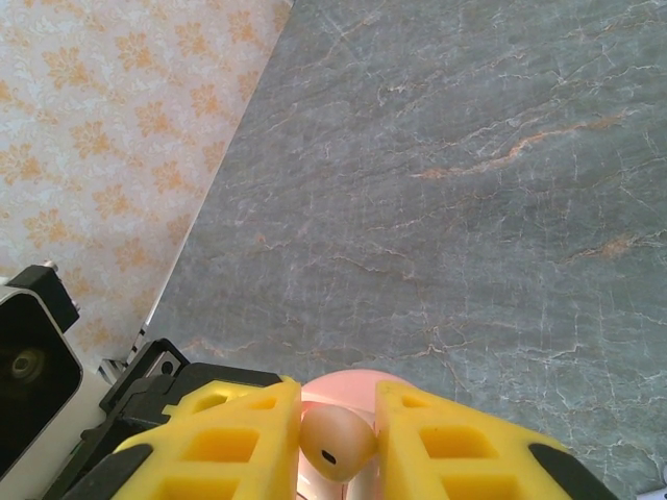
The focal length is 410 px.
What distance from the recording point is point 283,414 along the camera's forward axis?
73 mm

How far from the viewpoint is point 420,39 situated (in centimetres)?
45.9

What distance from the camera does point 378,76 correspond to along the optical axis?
0.483 meters

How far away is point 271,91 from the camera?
0.623 metres

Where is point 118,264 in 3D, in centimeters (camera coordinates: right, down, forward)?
(-35.7, 2.8, 65.9)

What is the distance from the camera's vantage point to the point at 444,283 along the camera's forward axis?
1.137ft

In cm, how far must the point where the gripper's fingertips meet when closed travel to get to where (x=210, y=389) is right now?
6.6

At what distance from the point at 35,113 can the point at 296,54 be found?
36.5 centimetres

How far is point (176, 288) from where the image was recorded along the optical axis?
60.9 cm

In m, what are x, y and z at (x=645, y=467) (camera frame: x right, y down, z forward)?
(0.178, 0.127, 0.233)

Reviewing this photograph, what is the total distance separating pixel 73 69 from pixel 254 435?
65.4 centimetres

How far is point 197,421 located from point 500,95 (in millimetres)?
387

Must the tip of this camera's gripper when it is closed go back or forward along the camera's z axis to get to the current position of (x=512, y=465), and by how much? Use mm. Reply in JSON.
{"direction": "back", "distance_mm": 35}

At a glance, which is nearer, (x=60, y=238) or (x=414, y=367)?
(x=414, y=367)

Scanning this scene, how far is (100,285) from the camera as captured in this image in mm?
649

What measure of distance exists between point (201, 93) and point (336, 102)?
28.7 centimetres

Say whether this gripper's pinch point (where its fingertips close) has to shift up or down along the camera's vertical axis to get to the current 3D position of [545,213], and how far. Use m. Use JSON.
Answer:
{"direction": "up", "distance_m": 0.061}

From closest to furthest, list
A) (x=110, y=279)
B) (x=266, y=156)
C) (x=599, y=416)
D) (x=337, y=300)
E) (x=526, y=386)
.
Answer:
(x=599, y=416) → (x=526, y=386) → (x=337, y=300) → (x=266, y=156) → (x=110, y=279)

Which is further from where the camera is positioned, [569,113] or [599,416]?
[569,113]

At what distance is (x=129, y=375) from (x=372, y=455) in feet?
0.395

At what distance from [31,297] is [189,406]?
0.189ft

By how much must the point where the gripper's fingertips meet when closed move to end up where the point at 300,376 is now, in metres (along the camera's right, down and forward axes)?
(-0.038, 0.096, 0.316)

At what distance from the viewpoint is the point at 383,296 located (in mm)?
380

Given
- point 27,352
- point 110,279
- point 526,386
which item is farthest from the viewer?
point 110,279

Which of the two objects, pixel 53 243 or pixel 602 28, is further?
pixel 53 243

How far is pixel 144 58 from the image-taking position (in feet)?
1.989

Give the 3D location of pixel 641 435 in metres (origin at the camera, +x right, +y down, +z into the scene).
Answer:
(0.179, 0.112, 0.238)
